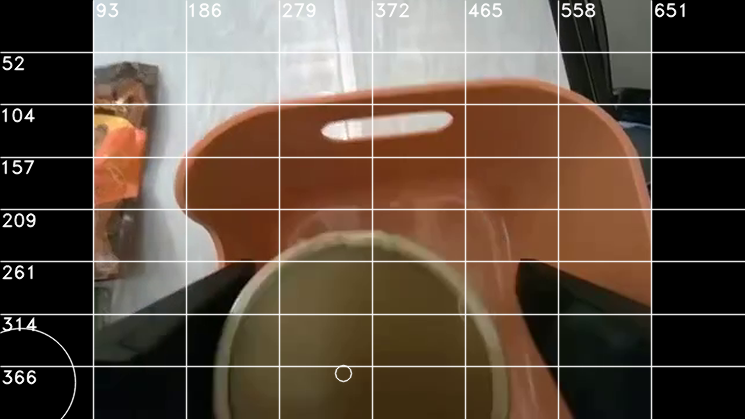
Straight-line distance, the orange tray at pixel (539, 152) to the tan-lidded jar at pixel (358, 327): 10.1 centimetres.
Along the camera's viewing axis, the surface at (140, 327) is 6.3 centimetres out.
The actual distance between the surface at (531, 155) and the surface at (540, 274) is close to 6.7 centimetres.
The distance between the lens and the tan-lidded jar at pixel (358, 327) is 8.5 centimetres.
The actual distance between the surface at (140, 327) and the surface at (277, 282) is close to 2.7 centimetres.
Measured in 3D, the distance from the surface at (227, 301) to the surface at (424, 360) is 4.6 centimetres.
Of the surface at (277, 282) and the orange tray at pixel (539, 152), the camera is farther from the orange tray at pixel (539, 152).
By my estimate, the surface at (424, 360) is 8.3 centimetres from the camera.
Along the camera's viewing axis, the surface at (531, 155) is 14.9 centimetres out.
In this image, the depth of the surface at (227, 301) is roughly 8.4 centimetres.
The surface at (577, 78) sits 22.1 centimetres from the camera.
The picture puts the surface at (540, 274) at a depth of 9.7 centimetres.
